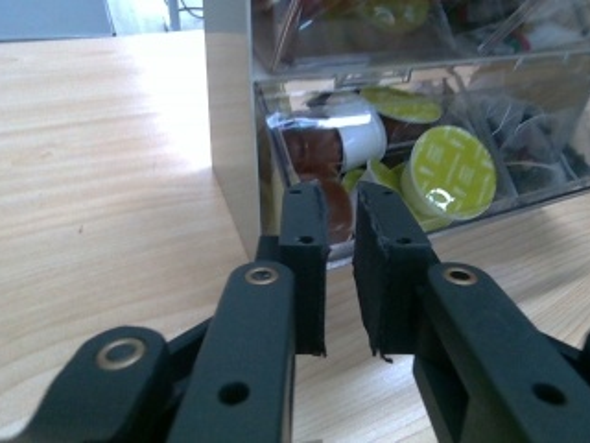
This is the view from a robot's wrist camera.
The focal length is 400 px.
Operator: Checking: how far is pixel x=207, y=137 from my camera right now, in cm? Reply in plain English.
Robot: The range from the camera to pixel x=207, y=137 is 36.1 cm.
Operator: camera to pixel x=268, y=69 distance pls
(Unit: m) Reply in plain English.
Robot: Pixel x=268, y=69 is at a depth of 0.189 m.
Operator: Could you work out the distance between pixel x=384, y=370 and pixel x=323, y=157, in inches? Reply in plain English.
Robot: Measured point to point, pixel x=384, y=370 and pixel x=323, y=157 are 5.1 in apart.
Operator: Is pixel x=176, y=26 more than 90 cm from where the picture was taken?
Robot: yes
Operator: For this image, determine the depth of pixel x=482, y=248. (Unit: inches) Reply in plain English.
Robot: The distance from the camera to pixel x=482, y=248 is 12.0 in.
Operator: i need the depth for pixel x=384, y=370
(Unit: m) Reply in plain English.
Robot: The z-distance from the camera to pixel x=384, y=370 is 0.233 m.
